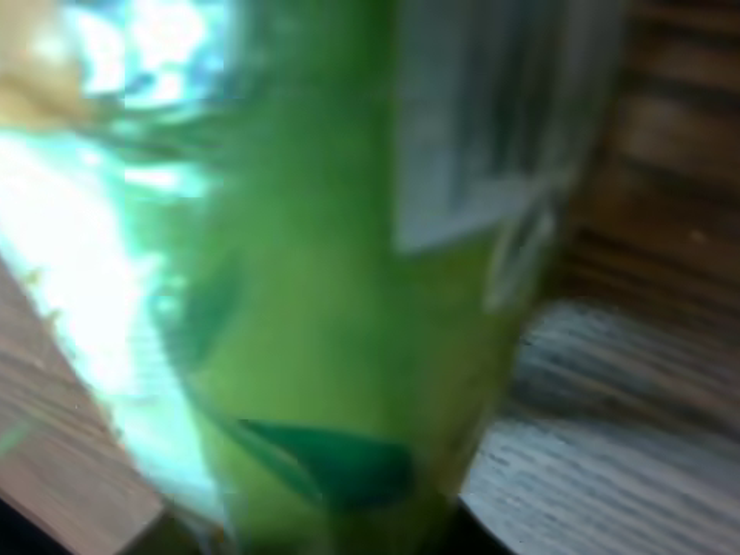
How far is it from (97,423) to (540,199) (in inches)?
6.91

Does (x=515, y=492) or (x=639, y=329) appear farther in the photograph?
(x=515, y=492)

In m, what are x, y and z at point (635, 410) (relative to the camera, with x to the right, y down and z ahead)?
(0.041, 0.021, 0.082)

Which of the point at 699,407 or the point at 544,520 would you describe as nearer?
the point at 699,407

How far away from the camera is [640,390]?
0.264ft

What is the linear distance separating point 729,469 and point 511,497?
3.8 cm

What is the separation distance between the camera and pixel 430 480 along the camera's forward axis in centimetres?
7.0

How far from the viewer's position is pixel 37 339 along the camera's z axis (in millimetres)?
162

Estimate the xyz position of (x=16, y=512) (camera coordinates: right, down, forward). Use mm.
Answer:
(-230, 153, 301)

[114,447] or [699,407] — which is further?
[114,447]

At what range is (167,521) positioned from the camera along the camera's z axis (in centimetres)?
5.9

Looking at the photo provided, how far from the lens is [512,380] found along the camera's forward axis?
0.09m

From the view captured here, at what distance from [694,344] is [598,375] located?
14mm

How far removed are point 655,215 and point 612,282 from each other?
0.01 metres

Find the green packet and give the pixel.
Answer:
(309, 339)

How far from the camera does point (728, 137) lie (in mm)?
60

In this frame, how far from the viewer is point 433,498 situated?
0.07 m

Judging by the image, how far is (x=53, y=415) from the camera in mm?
191
